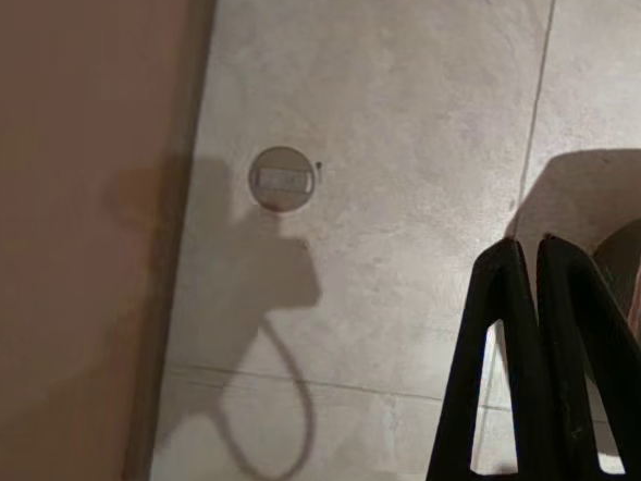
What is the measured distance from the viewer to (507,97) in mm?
685

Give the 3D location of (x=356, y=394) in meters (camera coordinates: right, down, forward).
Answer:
(0.035, 0.147, 0.675)

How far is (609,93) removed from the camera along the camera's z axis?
0.68m

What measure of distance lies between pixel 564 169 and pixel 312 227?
0.25 m

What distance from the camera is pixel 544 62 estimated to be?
2.249 feet

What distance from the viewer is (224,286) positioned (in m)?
0.69

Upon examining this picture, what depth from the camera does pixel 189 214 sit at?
69.3cm

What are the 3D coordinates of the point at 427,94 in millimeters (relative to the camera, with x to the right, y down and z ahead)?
(105, -142, 691)

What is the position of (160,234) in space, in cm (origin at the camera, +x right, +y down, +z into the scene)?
(-13.1, -0.4, 64.0)

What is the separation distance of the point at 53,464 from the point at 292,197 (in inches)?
12.16

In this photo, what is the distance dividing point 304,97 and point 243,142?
0.233 ft

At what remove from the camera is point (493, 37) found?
69.1cm

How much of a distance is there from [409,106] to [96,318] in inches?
13.50

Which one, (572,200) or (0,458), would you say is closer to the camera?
(0,458)

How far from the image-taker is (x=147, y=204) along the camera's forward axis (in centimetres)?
59.8

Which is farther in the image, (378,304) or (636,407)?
(378,304)

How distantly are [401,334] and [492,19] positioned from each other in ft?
1.06

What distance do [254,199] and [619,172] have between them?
357 millimetres

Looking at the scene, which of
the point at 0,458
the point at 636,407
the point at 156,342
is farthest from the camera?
the point at 156,342

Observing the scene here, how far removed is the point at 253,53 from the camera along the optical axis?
70.3cm

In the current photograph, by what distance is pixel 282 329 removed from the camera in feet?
2.24

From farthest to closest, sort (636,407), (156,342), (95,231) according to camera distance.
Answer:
(156,342) > (95,231) > (636,407)

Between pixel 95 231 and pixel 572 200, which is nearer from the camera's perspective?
pixel 95 231
